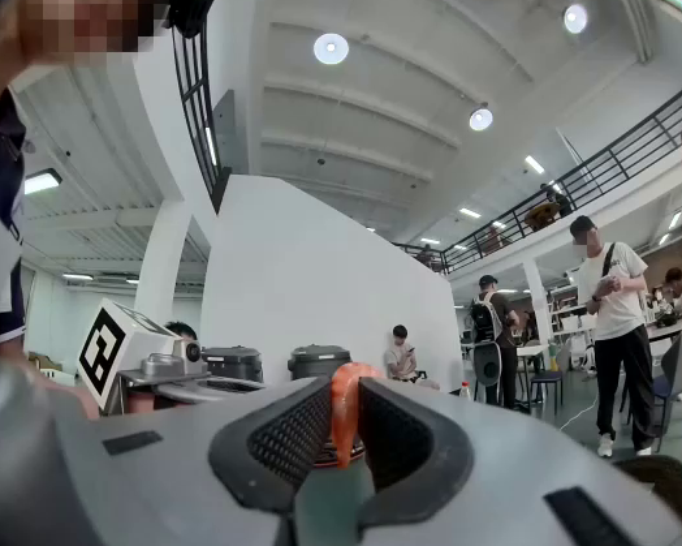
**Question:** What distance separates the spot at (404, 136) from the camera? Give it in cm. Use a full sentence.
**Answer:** The estimated depth of the spot at (404, 136) from the camera is 436.0 cm.

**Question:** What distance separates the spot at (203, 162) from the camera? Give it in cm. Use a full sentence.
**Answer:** The estimated depth of the spot at (203, 162) from the camera is 193.4 cm.

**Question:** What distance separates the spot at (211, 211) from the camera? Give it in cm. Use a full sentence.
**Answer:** The estimated depth of the spot at (211, 211) from the camera is 204.1 cm.

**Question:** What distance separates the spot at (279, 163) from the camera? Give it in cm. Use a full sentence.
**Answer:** The estimated depth of the spot at (279, 163) from the camera is 478.3 cm.

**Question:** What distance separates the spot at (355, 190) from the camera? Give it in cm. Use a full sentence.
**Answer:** The estimated depth of the spot at (355, 190) from the camera is 572.9 cm.

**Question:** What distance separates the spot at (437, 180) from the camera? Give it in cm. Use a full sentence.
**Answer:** The estimated depth of the spot at (437, 180) from the camera is 548.6 cm.

